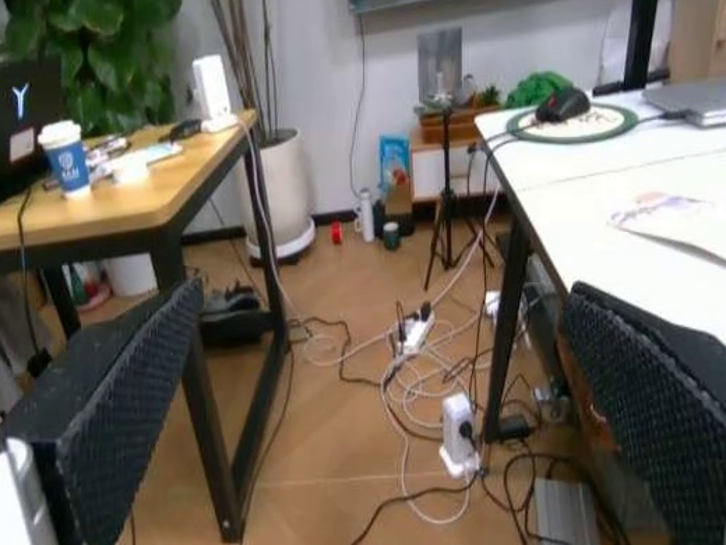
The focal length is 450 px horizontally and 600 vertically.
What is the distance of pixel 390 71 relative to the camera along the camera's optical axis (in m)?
2.556

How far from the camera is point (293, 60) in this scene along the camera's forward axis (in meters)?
2.565

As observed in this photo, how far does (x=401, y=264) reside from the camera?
233.3 cm

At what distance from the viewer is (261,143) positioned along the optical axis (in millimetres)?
2411

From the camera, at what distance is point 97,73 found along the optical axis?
1.998m

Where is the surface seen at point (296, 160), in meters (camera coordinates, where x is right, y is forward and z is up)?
(-0.346, 2.374, 0.442)

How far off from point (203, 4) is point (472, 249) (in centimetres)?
178.4

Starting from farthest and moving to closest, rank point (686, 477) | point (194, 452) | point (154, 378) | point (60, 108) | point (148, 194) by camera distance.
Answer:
point (194, 452) > point (60, 108) > point (148, 194) > point (154, 378) > point (686, 477)

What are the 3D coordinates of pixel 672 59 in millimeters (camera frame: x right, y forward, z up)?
(1572, 2364, 810)

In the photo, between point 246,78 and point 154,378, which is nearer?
point 154,378

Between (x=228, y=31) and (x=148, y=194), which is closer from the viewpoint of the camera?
(x=148, y=194)

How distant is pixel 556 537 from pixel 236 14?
2.092m

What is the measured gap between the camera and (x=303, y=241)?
8.092 feet

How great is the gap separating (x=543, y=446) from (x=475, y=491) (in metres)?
0.246

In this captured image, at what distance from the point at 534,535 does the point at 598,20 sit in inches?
84.39

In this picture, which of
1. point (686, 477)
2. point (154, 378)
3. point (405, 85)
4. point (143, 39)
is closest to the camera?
point (686, 477)

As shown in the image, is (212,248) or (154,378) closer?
(154,378)

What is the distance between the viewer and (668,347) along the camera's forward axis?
0.294ft

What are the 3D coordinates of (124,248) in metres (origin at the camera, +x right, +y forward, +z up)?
(-0.503, 0.937, 0.039)

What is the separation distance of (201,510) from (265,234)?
29.67 inches

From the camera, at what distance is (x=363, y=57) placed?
8.323ft

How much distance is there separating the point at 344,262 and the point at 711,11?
1893mm

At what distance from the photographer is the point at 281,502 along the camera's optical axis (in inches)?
51.88
